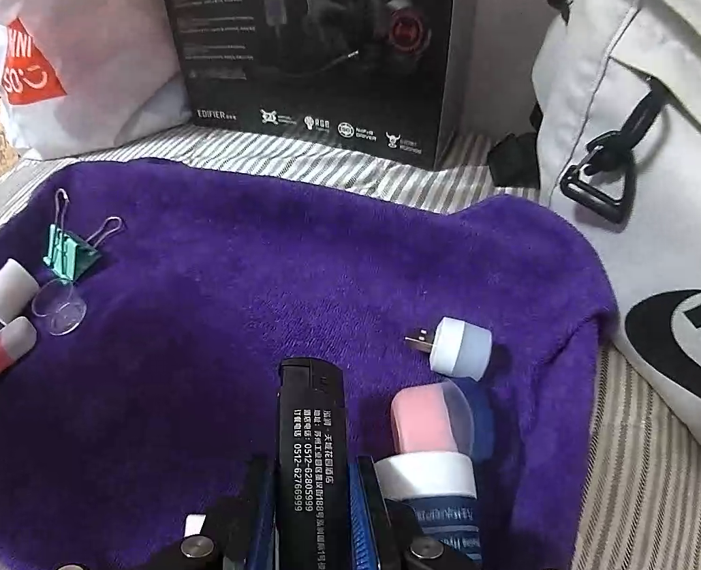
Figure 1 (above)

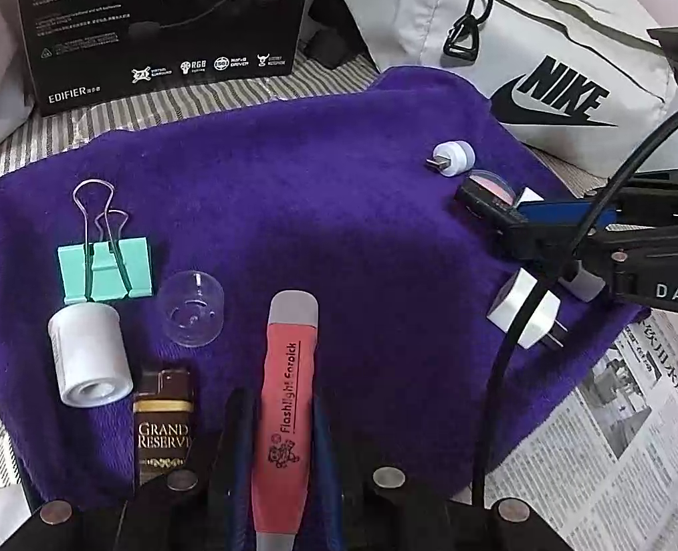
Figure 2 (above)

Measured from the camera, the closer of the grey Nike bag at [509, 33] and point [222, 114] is point [222, 114].
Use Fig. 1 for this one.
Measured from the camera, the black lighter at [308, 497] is 0.10 meters away.
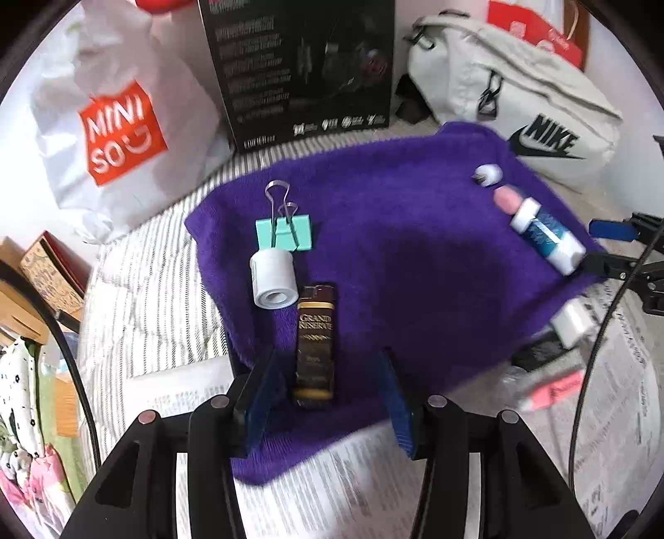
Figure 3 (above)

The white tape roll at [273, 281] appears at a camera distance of 0.15 meters.
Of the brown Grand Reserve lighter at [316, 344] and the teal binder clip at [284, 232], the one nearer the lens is the brown Grand Reserve lighter.
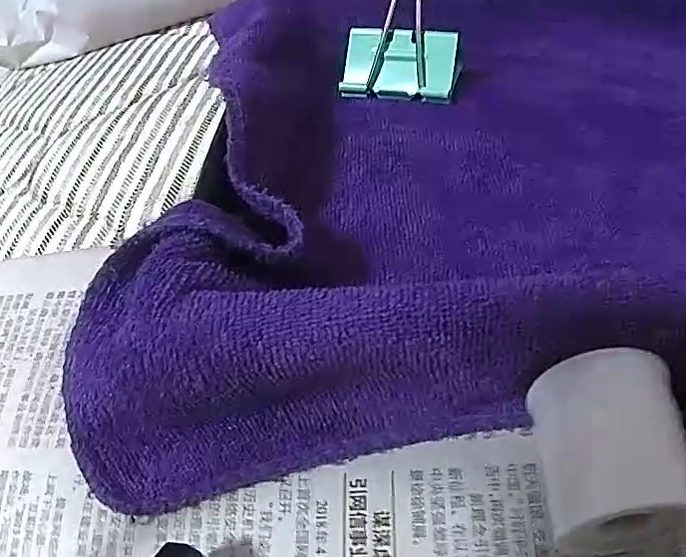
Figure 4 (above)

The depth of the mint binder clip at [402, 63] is 0.22 meters.
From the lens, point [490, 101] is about 0.21 meters away.
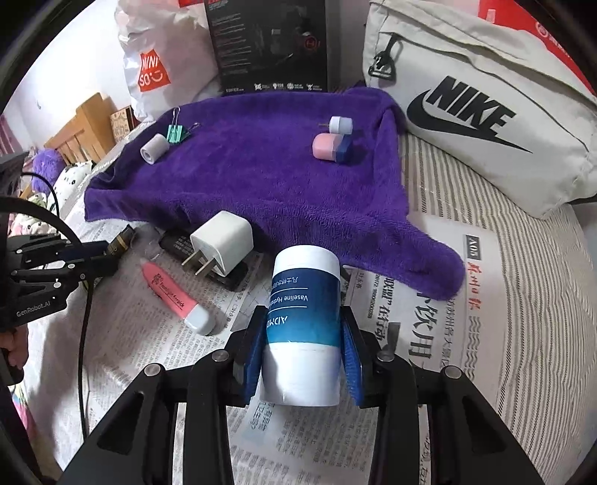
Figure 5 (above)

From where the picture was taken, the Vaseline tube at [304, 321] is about 0.09 meters away.
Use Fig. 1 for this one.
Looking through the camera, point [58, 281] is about 0.21 meters away.
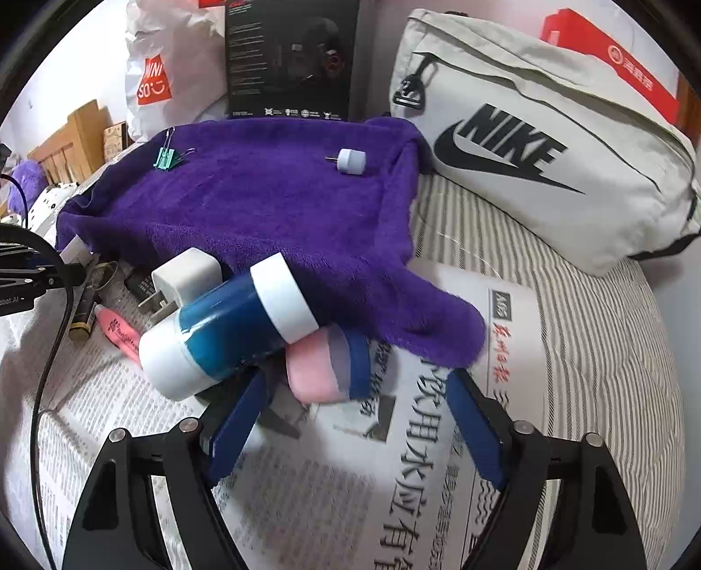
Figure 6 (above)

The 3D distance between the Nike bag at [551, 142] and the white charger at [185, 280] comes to 0.27 meters.
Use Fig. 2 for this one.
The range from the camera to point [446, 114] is 0.29 meters.
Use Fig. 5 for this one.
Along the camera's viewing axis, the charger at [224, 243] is 0.12 meters out.
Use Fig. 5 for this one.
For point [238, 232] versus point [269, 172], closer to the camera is point [238, 232].
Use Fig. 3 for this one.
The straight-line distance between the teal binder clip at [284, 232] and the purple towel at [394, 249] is 0.09 meters.
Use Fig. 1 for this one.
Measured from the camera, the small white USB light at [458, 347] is 0.16 meters away.
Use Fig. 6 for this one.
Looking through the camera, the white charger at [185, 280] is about 0.11 meters away.
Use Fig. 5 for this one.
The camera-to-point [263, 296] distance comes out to 0.14 meters.
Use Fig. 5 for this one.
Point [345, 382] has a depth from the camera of 0.11 meters.
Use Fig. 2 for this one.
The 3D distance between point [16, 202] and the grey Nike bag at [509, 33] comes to 0.35 meters.
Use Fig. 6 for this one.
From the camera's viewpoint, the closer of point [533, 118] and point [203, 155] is point [533, 118].
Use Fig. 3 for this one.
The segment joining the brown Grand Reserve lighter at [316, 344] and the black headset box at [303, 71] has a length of 0.28 meters.
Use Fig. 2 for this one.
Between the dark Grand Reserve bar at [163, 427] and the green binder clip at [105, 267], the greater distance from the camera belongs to the green binder clip.
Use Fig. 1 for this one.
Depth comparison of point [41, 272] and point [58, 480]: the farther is point [41, 272].
